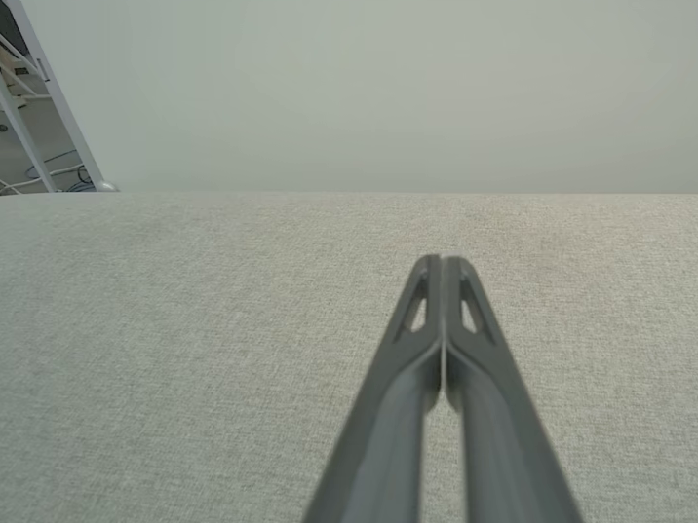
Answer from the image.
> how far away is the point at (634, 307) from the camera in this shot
approximately 278mm
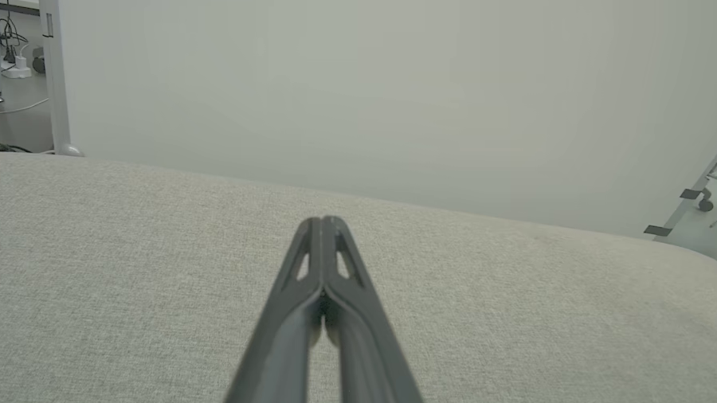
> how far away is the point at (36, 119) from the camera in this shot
approximately 1169mm
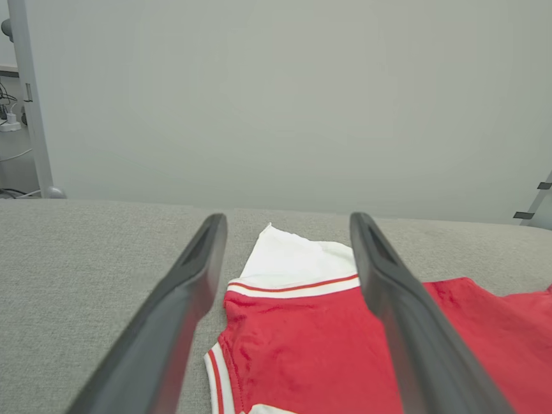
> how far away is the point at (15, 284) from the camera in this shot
approximately 273mm
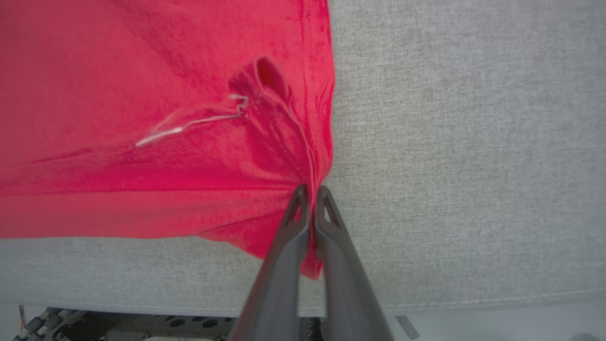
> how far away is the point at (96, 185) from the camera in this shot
approximately 139mm
